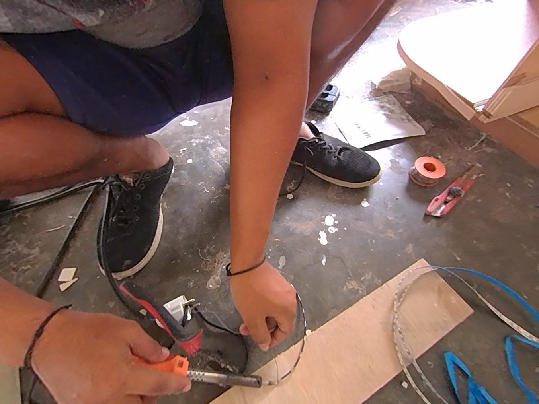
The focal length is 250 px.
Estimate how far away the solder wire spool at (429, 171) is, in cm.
50.9
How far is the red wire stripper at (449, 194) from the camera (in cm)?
48.9
